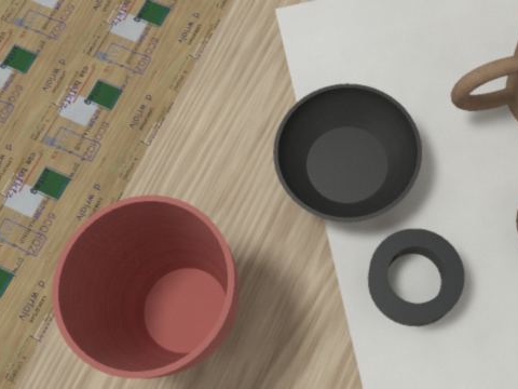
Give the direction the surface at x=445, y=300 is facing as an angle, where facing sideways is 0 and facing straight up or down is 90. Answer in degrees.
90
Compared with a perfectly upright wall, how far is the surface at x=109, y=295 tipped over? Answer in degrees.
12
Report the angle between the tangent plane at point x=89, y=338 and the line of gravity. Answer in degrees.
5
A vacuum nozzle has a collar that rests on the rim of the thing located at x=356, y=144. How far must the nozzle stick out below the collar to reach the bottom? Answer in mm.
23
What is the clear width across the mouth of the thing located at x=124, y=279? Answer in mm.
79
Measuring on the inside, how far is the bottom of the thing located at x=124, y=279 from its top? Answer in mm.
87
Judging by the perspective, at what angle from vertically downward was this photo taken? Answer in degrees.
19
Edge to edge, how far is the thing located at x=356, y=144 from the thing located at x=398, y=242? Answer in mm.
13
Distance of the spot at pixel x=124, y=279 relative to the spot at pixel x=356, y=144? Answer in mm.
159
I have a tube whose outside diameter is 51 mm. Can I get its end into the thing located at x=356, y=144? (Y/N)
Y
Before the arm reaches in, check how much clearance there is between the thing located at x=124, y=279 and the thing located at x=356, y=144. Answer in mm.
51
